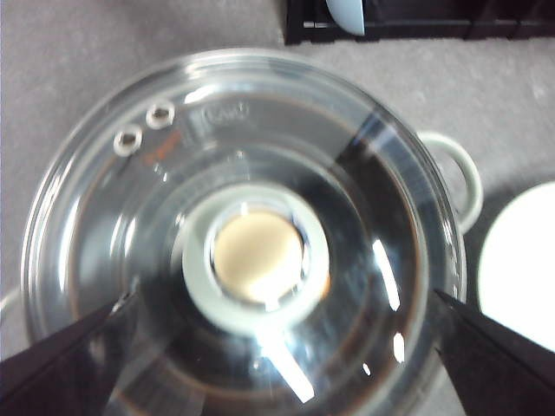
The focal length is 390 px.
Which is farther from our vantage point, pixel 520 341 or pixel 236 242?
pixel 236 242

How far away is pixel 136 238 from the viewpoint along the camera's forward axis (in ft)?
0.85

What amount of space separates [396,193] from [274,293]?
0.423 ft

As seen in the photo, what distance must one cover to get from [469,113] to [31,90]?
427 mm

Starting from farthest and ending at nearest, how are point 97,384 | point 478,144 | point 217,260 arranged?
point 478,144, point 217,260, point 97,384

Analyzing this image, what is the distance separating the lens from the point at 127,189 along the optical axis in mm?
237

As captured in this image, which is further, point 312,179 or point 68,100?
point 68,100

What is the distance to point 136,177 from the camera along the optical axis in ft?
0.78

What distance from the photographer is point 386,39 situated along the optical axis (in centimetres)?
41.2

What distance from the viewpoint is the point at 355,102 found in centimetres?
24.8

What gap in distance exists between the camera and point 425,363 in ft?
0.75

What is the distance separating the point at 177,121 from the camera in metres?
0.24

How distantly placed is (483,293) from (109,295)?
323 millimetres

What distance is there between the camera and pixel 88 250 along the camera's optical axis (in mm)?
228

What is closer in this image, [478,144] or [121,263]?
[121,263]

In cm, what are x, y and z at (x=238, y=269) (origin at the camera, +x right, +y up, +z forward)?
(-2.2, -2.7, 16.8)

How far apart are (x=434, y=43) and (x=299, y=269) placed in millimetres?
351

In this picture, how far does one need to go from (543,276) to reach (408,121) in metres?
0.20

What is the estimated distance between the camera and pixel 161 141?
23.9 cm

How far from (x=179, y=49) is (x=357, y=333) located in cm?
30.6

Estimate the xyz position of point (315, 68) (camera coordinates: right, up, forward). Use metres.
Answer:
(0.016, 0.086, 0.244)

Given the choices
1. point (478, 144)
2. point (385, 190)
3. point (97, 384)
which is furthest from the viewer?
point (478, 144)

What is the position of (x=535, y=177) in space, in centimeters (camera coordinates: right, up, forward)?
(25.1, 3.1, 40.3)
